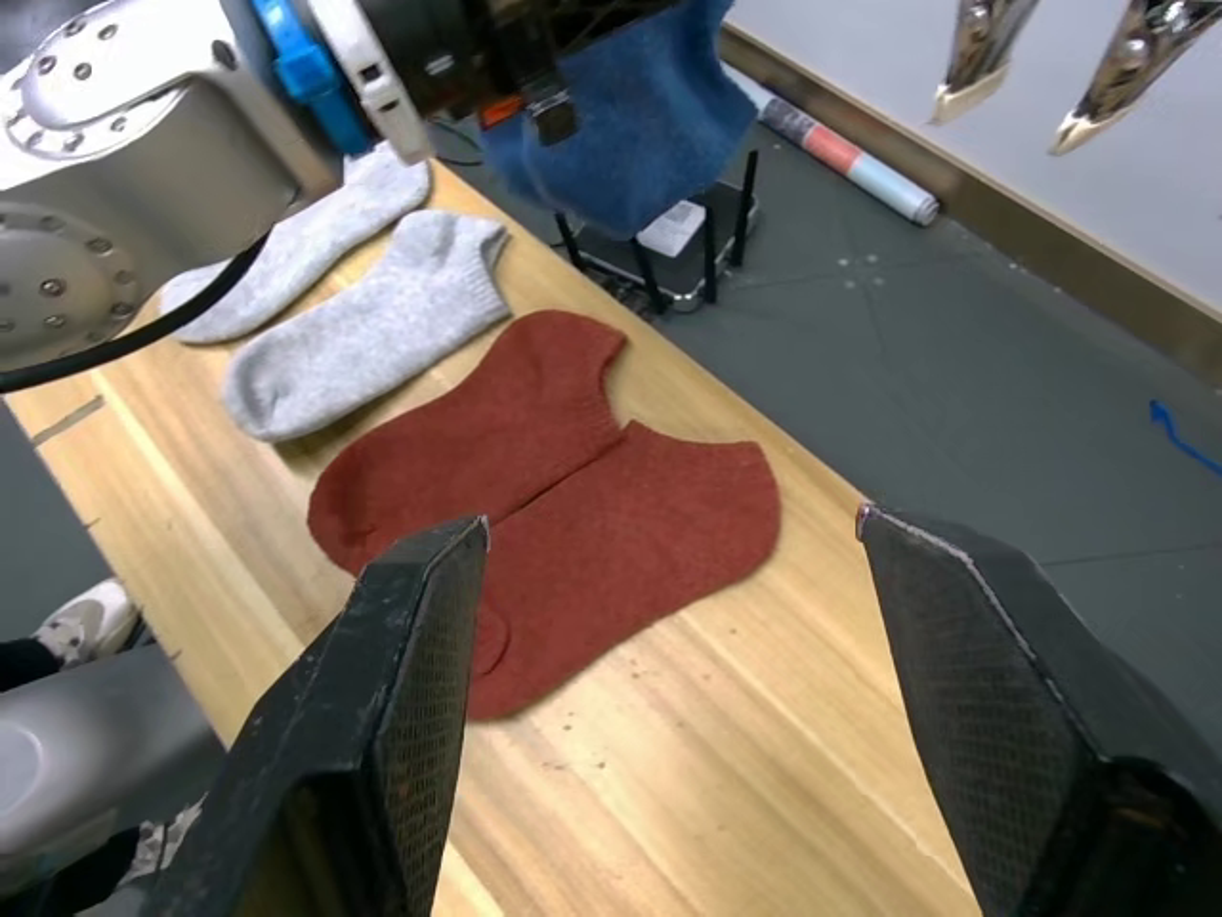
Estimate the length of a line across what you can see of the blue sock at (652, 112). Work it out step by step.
Physical span ≈ 9.5 cm
Edges: (523, 196), (722, 68)
Span in pixels = √((722 − 523)² + (196 − 68)²) = 237 px
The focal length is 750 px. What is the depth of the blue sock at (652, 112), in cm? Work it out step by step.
Depth = focal length × physical span / span in pixels = 750 × 9.5 / 237 = 30.1 cm
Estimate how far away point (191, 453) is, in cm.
42.1
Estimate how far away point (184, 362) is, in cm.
45.1
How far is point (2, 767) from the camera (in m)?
0.366
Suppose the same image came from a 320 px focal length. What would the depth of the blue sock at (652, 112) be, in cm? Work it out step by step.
Depth = focal length × physical span / span in pixels = 320 × 9.5 / 237 = 12.8 cm
